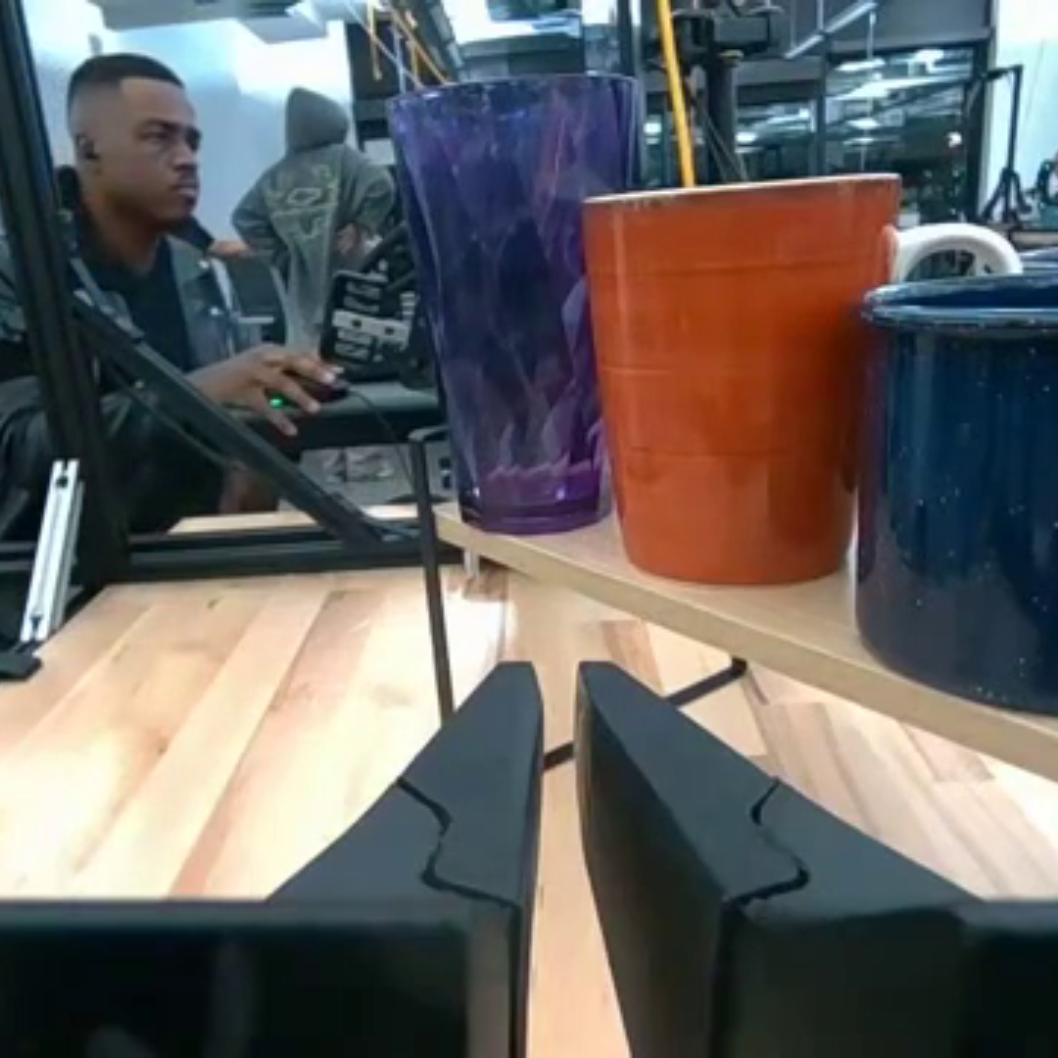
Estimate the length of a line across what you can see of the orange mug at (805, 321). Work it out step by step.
Physical size ≈ 11.6 cm
Edges: (795, 181), (823, 574)
Size in pixels = √((823 - 795)² + (574 - 181)²) = 394 px
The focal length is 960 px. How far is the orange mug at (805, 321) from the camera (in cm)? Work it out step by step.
Depth = focal length × physical size / size in pixels = 960 × 11.6 / 394 = 28.3 cm
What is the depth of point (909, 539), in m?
0.220
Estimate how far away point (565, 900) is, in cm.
38.4
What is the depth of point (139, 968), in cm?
3.5
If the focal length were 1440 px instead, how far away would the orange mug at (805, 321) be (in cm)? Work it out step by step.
Depth = focal length × physical size / size in pixels = 1440 × 11.6 / 394 = 42.4 cm
